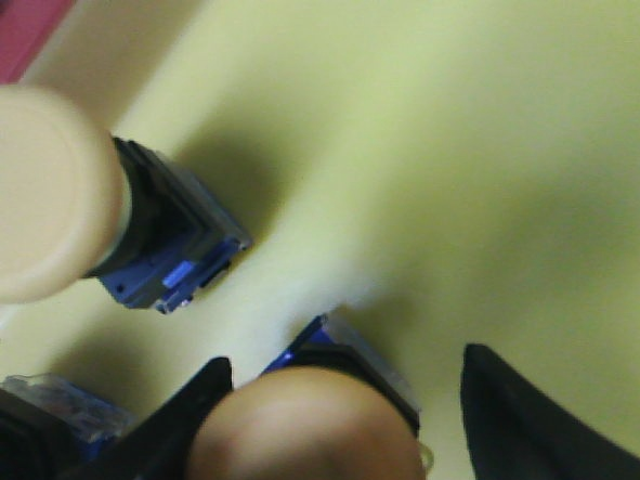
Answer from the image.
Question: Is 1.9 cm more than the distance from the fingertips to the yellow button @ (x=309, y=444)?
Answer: nope

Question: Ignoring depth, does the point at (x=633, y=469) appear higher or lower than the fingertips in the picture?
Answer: The point at (x=633, y=469) is lower in the picture.

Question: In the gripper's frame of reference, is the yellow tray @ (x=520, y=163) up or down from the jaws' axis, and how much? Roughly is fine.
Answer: Go 0.04 m up.

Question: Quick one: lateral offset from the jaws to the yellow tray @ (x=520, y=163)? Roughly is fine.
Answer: 0.05 m to the right, more or less.

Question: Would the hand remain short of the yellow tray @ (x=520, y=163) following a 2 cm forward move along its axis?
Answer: yep

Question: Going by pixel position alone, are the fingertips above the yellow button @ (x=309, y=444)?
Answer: Yep.

